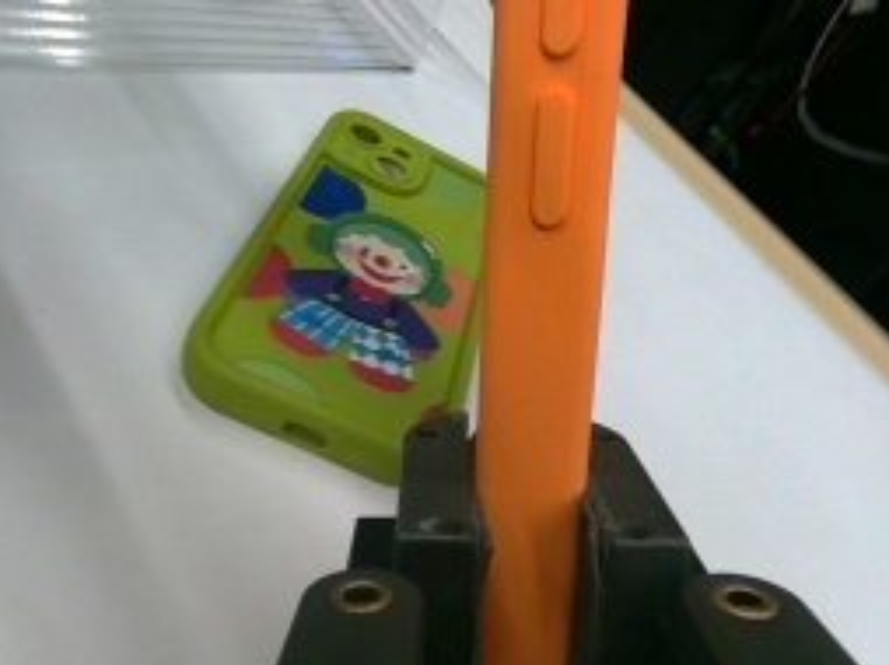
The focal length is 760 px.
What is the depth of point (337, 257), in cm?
23.5
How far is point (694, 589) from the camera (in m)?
0.070
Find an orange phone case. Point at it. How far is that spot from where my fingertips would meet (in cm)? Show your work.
Where the fingertips would meet: pixel (494, 464), depth ≈ 11.2 cm
Orange phone case: pixel (540, 351), depth ≈ 7.4 cm
Forward = object depth - fingertip depth = 7.4 - 11.2 = -3.8 cm
Right of the fingertips ≈ 0.1 cm
Down from the fingertips ≈ -1.3 cm
Distance = sqrt(forward^2 + right^2 + down^2) = sqrt((-3.8)^2 + 0.1^2 + (-1.3)^2) = 4.0 cm
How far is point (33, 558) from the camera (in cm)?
15.6
